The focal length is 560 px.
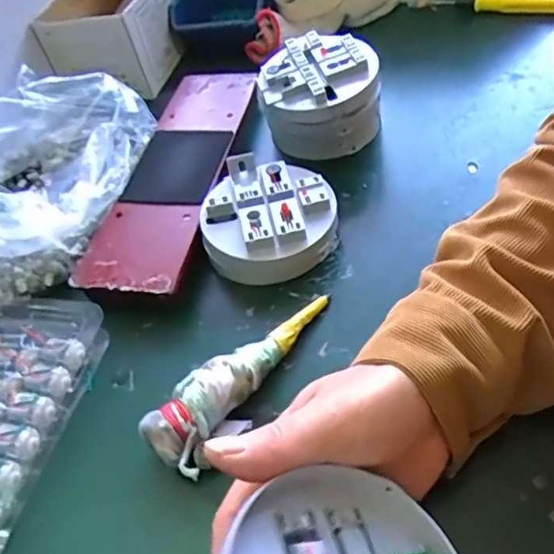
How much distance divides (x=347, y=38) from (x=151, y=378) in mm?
327

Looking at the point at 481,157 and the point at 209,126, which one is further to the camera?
the point at 209,126

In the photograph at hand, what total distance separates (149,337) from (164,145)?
203mm

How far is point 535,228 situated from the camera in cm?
32.0

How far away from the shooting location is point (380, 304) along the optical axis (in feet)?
1.307

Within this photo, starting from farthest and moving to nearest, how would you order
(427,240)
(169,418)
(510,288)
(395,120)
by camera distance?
1. (395,120)
2. (427,240)
3. (169,418)
4. (510,288)

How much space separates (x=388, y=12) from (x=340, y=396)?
0.568 meters

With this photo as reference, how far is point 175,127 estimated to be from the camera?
54.3cm

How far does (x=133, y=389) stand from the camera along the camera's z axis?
1.264ft

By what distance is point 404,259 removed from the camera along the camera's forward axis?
16.70 inches

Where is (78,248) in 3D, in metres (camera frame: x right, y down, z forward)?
(-0.157, -0.023, 0.449)

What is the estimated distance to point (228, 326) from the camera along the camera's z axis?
0.403 meters

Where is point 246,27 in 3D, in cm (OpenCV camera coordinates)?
(-3.3, -27.2, 61.4)

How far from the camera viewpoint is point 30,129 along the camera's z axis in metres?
0.540

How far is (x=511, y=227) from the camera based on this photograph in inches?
12.86

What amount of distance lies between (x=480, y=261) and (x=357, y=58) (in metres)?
0.249

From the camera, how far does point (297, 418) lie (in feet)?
0.811

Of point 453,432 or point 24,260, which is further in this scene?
point 24,260

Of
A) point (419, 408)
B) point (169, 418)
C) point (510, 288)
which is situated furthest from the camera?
point (169, 418)

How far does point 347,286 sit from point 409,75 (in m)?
0.275

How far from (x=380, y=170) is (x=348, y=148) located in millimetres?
36

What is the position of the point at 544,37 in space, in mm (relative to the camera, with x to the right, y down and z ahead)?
(274, -245, 570)
